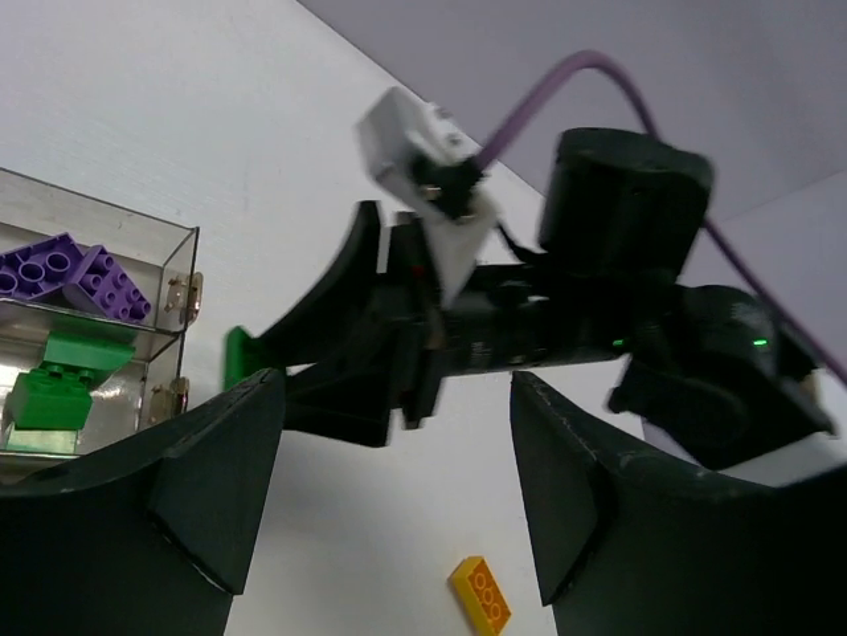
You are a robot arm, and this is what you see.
- To hold on to the purple lego at (33, 270) with a single half-width crop, which side should I cut away, right or left?
- Right.
- To close the gap between the yellow brick at (474, 583) and the purple lego at (33, 270) by moving only the purple lego at (33, 270), which way should the arm slide it in the image, left or right?
- Right.
- If the yellow brick at (474, 583) and the purple lego at (33, 270) were towed in a line straight toward the camera, would the purple lego at (33, 270) be in front?
- Yes.
- If the photo were a map with north at the top, would the yellow brick at (474, 583) be north of the purple lego at (33, 270)?
- No.
